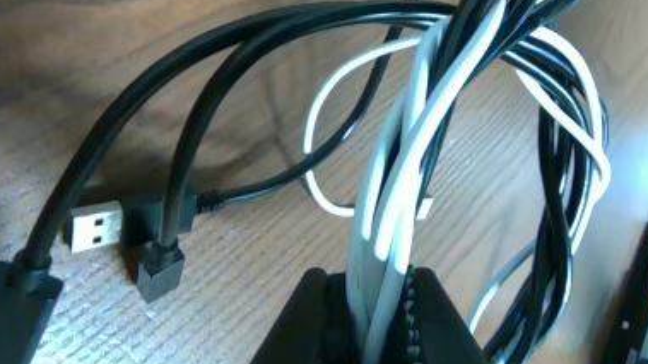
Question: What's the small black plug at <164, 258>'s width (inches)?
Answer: 0.5 inches, roughly.

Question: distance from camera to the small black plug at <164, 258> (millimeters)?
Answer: 157 millimeters or so.

